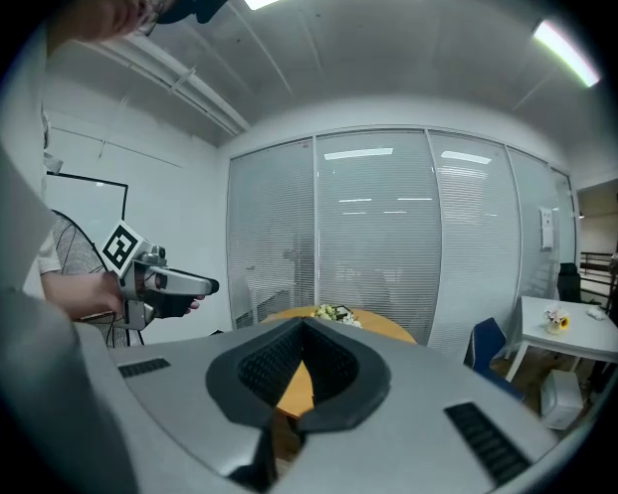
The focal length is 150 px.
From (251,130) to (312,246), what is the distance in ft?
5.381

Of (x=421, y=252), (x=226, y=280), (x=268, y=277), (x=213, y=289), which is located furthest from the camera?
(x=226, y=280)

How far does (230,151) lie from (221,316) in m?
2.133

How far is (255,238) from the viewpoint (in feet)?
5.069

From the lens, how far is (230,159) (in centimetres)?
161.1

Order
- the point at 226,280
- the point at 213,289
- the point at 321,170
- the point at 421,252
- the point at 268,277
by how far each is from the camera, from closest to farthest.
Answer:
1. the point at 213,289
2. the point at 421,252
3. the point at 321,170
4. the point at 268,277
5. the point at 226,280

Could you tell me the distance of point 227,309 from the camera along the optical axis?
166.4 centimetres

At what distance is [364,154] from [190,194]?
6.010 ft

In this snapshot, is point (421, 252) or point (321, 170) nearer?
point (421, 252)

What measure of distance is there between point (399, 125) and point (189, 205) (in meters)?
2.269

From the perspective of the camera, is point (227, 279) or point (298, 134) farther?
point (227, 279)

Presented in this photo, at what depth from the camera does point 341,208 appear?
128.1cm

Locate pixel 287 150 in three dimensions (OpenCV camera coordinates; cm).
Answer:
(-22.7, -101.6, 141.5)

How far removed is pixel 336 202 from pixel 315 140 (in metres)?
0.686

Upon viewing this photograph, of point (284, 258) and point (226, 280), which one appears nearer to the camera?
point (284, 258)

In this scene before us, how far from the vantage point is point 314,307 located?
50.52 inches

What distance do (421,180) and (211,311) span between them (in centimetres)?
257.6

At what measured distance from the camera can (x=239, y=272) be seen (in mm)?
1619

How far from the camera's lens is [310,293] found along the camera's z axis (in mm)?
1384

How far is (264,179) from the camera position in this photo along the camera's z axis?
1.498 meters

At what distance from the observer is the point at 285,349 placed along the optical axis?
0.079 meters

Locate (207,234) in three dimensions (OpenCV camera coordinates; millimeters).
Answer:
(-1170, -150, 1537)

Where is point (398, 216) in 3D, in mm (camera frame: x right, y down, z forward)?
(755, -260, 1151)
